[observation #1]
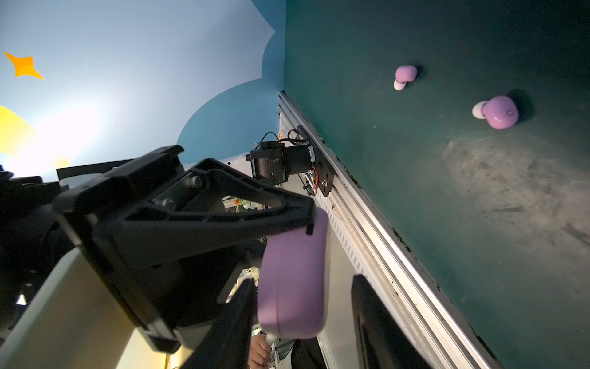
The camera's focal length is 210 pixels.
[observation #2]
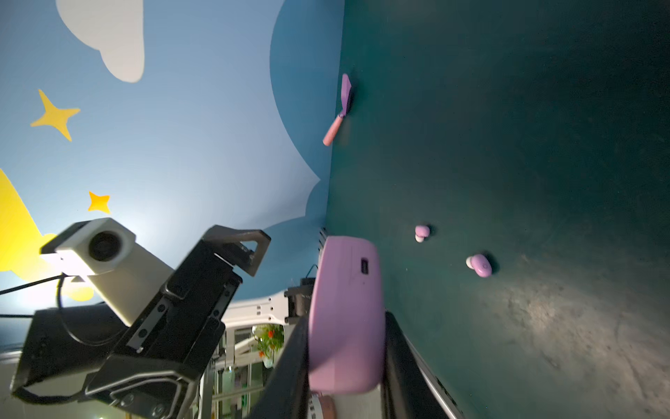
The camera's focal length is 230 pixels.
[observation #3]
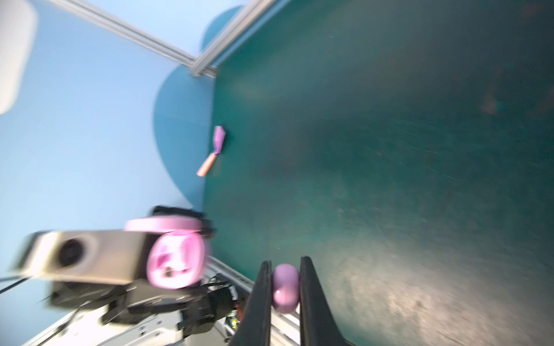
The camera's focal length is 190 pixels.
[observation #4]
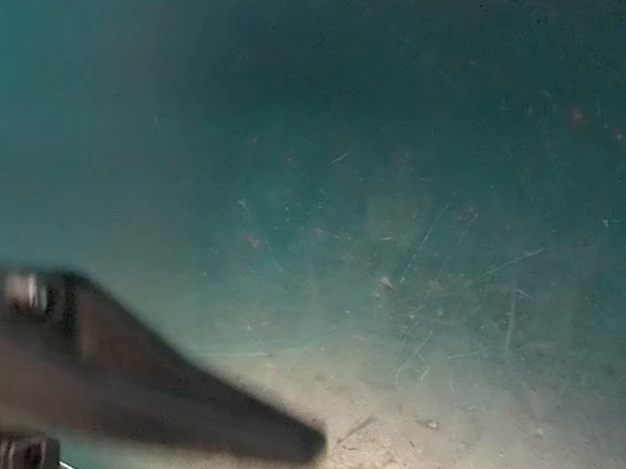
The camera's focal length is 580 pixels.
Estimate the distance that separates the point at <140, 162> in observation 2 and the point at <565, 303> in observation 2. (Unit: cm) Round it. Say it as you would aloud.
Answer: eighty-five centimetres
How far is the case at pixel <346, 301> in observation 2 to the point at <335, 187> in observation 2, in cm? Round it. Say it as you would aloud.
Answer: sixty-three centimetres
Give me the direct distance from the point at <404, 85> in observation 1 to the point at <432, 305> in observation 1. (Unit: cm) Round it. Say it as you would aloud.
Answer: twenty-three centimetres
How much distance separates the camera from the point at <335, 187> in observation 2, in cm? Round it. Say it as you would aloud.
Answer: seventy centimetres
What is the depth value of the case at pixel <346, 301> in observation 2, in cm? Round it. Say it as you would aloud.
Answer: eight centimetres
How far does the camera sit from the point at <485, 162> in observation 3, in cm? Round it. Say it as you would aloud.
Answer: twenty-three centimetres
